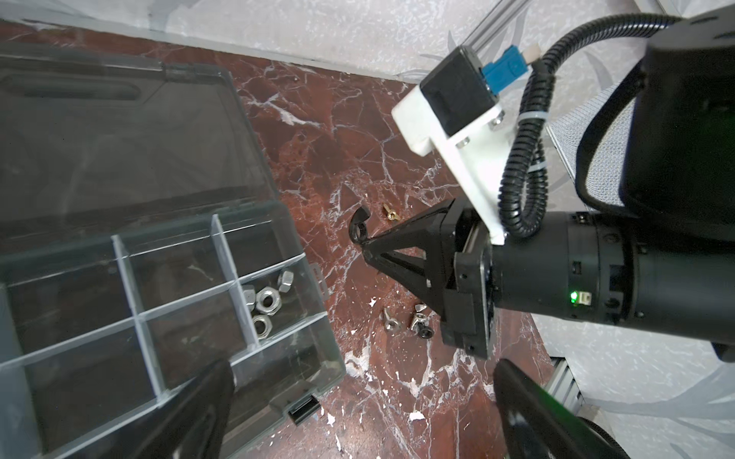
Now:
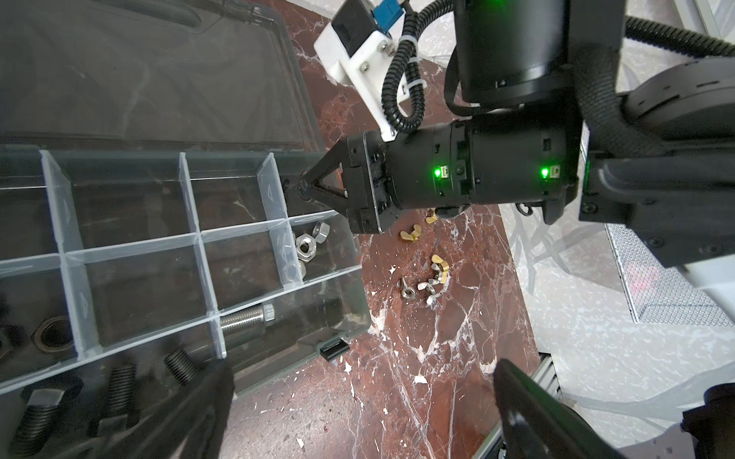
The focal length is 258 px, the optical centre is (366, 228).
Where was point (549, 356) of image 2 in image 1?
[563, 360]
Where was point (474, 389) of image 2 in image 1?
[480, 414]
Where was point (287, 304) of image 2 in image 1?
[255, 364]
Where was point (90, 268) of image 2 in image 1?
[30, 369]
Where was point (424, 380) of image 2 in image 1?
[420, 415]
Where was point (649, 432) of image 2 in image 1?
[683, 432]
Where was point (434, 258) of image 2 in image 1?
hidden
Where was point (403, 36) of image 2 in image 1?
moved
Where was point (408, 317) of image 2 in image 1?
[395, 350]
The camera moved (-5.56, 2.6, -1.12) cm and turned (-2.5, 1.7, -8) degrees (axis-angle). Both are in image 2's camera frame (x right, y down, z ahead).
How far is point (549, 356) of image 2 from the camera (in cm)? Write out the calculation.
Match in image 1: (563, 360)
Lens distortion: small, but non-square pixels can throw off triangulation
Depth by eye ≈ 65.7 cm
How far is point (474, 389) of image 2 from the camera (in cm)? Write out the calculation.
Match in image 1: (480, 414)
Lens distortion: small, but non-square pixels can throw off triangulation
Depth by eye ≈ 45.5 cm
